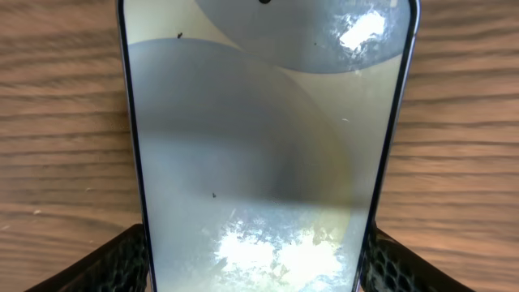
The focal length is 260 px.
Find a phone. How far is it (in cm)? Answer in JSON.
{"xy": [265, 78], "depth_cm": 6.9}
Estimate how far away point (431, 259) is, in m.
0.128
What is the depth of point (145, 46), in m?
0.068
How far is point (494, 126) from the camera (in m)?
0.099
